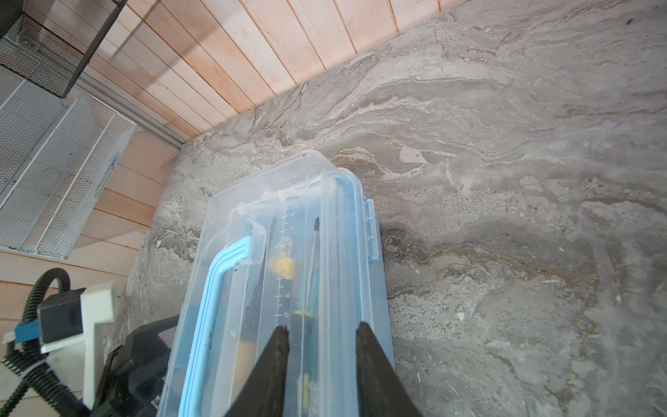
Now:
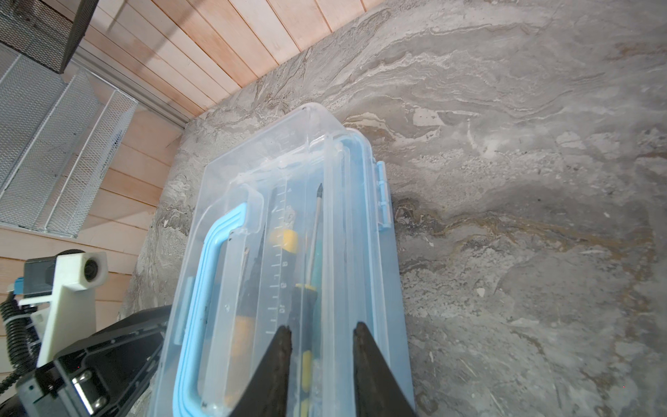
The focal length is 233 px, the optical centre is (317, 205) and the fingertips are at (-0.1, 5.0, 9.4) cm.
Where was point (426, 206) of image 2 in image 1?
[412, 236]
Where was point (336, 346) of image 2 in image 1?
[331, 368]
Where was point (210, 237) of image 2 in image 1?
[214, 266]
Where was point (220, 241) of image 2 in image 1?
[224, 270]
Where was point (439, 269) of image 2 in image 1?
[424, 295]
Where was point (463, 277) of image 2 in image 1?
[445, 302]
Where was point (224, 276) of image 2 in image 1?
[229, 304]
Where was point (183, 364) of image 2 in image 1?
[188, 388]
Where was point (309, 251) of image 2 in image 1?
[307, 277]
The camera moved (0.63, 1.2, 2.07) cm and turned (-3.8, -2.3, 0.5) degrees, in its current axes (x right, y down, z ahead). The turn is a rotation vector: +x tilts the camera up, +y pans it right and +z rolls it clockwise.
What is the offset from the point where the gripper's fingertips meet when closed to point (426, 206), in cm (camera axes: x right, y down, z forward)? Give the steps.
Match in image 1: (412, 236)
Lens distortion: small, but non-square pixels can throw off triangulation
Depth by eye ≈ 21.4 cm
Right of the camera = (x − centre x) × depth ÷ focal length = (426 − 317) × 21.4 ÷ 233 = 10.0 cm
Down from the camera = (y − centre y) × depth ÷ focal length = (206 − 205) × 21.4 ÷ 233 = 0.1 cm
From the fingertips = (right, down, depth) − fingertips = (10.0, 0.1, 21.4) − (-0.1, 5.0, 9.4) = (10.1, -4.9, 12.0) cm
Between the fingers? no
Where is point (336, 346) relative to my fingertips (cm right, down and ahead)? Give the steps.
Match in image 1: (331, 368)
Lens distortion: small
With the camera's turn undone = (331, 368) rotated by (3.8, 2.3, -0.5) degrees = (341, 346)
Disparity in x = 341 − 336 = 5 px, too small to triangulate
Depth by eye ≈ 9.0 cm
Right of the camera ≈ 0.7 cm
Down from the camera ≈ 5.1 cm
From the fingertips = (right, down, depth) − fingertips = (0.7, 5.1, 9.0) − (-0.1, 5.0, 9.4) = (0.8, 0.1, -0.4) cm
Between the fingers? yes
